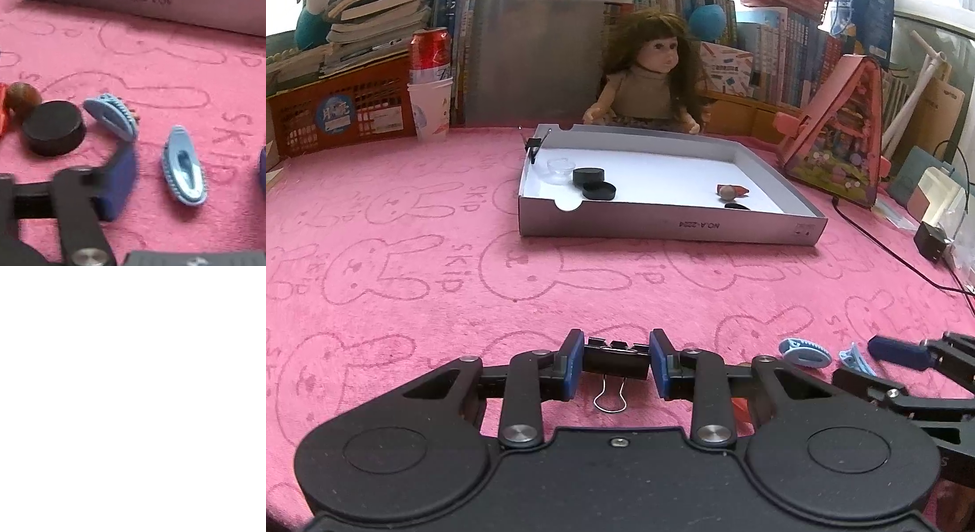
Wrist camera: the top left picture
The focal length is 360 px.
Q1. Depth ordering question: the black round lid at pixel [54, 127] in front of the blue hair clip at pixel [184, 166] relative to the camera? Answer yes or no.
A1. No

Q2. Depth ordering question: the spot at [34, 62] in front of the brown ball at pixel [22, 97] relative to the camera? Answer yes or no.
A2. No

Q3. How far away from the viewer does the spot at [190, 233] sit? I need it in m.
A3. I'd say 0.149 meters.

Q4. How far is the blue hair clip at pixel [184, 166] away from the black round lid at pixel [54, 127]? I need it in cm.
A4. Best guess: 7.2 centimeters.

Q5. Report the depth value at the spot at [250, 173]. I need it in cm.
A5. The depth is 17.0 centimeters.

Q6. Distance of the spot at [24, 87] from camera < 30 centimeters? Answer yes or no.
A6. Yes

